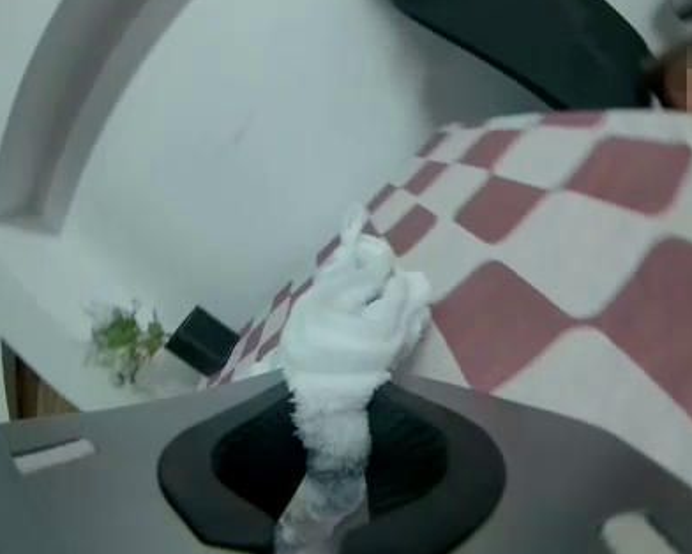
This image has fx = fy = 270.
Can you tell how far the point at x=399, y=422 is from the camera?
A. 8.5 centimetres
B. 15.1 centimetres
A. 8.5 centimetres
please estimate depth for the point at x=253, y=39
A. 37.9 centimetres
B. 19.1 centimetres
A. 37.9 centimetres
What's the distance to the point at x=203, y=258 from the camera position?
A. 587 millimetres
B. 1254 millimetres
A. 587 millimetres
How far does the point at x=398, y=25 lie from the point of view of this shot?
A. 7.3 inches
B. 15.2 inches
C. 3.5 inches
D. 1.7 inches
B. 15.2 inches
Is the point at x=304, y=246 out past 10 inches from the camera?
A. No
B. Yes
B. Yes
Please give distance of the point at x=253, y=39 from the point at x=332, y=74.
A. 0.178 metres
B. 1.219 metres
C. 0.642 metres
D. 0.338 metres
A. 0.178 metres
